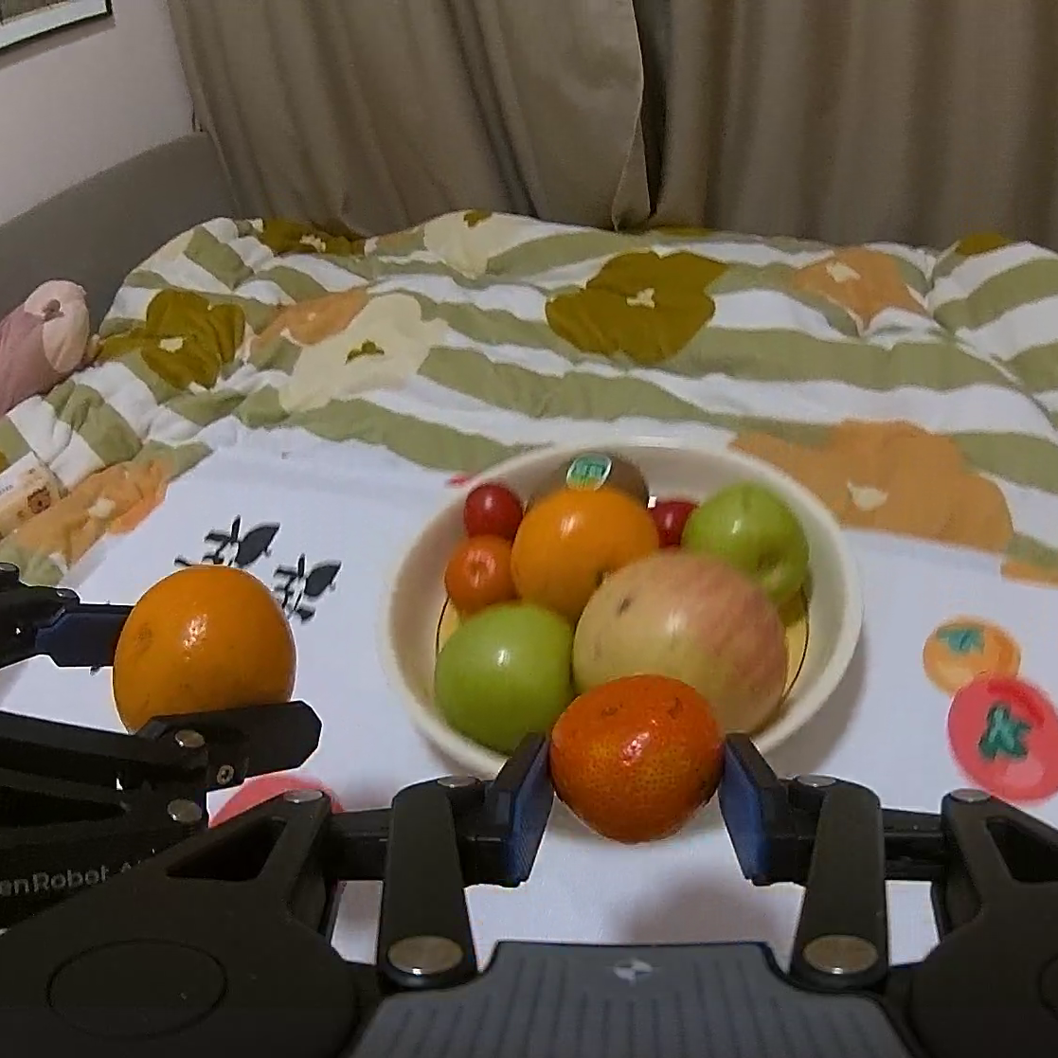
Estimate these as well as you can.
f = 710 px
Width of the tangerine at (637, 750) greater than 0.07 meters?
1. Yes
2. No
2.
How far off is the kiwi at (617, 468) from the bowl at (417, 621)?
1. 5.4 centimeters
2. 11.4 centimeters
2.
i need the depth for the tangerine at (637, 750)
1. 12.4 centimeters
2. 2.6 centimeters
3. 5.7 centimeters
1.
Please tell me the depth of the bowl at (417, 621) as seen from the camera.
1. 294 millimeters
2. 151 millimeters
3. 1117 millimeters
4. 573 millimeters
1.
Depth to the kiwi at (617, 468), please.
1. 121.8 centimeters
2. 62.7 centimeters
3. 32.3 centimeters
3.
